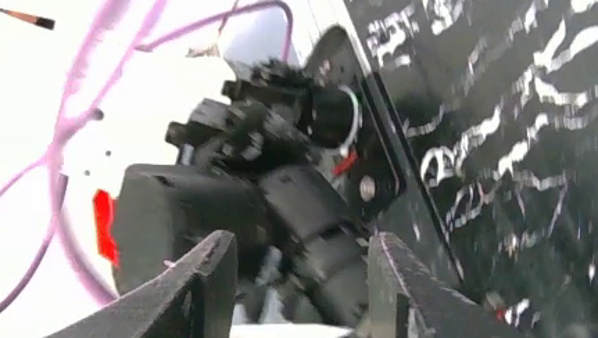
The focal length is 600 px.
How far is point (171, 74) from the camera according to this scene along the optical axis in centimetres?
46.1

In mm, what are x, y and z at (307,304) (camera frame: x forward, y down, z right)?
(284, 64, 4)

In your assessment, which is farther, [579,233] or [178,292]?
[579,233]

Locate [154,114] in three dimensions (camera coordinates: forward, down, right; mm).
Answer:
(362, -33, -85)

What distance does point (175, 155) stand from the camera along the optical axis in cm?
35.4

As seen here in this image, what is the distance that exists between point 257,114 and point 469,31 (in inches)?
8.52

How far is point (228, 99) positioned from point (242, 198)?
0.621 feet

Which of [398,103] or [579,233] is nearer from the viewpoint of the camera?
[579,233]

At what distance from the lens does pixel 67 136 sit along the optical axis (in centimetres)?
34.5

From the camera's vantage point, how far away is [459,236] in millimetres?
457

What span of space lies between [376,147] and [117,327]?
0.469 meters

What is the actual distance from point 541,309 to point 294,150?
202mm

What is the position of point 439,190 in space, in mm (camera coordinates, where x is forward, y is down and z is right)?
(481, 17, 113)

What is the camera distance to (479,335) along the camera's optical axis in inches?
3.06

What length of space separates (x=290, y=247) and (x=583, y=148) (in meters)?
0.211

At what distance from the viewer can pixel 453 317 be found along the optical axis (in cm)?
8.7

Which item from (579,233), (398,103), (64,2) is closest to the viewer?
(579,233)

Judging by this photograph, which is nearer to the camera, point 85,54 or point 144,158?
point 144,158

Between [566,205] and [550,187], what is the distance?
17 millimetres

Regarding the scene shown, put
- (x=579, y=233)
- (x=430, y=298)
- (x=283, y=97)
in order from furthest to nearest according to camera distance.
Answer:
(x=283, y=97), (x=579, y=233), (x=430, y=298)

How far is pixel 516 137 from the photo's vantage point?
421 mm

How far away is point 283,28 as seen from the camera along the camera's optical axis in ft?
2.332

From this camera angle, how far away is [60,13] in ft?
2.495
